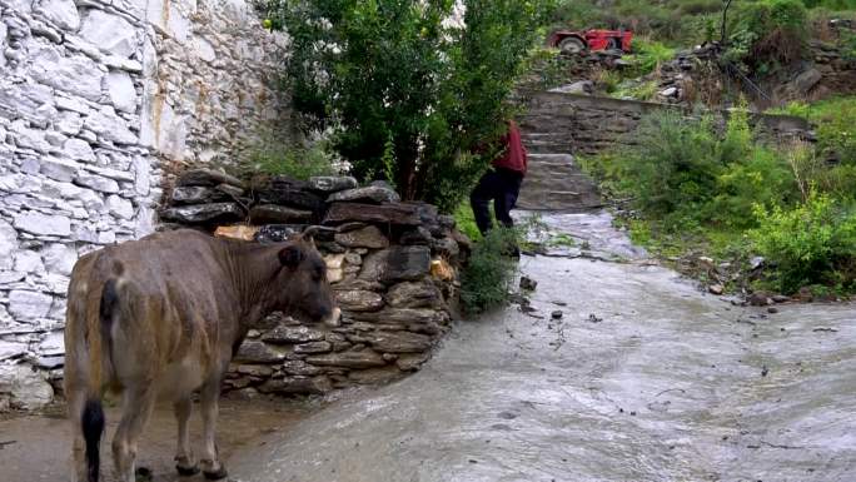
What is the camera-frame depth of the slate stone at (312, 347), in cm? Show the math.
Opposite edges: (292, 349), (331, 345)
True span across the view ≈ 35.1 cm
Span in the image = √((331 − 292)² + (349 − 345)²) = 39 px
Focal length ≈ 860 px
Distance from the camera = focal length × true span / span in the image = 860 × 35.1 / 39 = 774.0 cm
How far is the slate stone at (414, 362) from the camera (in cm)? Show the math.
Opposite edges: (394, 362), (428, 359)
True span across the view ≈ 29.9 cm
Span in the image = √((428 − 394)² + (362 − 359)²) = 34 px
Distance from the camera = focal length × true span / span in the image = 860 × 29.9 / 34 = 756.3 cm
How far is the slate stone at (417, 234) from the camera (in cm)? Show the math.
Opposite edges: (398, 238), (433, 238)
True span across the view ≈ 31.9 cm
Span in the image = 433 − 398 = 35 px
Distance from the camera = focal length × true span / span in the image = 860 × 31.9 / 35 = 783.8 cm
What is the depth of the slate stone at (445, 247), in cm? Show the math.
Opposite edges: (430, 248), (459, 248)
True span across the view ≈ 28.9 cm
Span in the image = 459 − 430 = 29 px
Distance from the camera = focal length × true span / span in the image = 860 × 28.9 / 29 = 857.0 cm
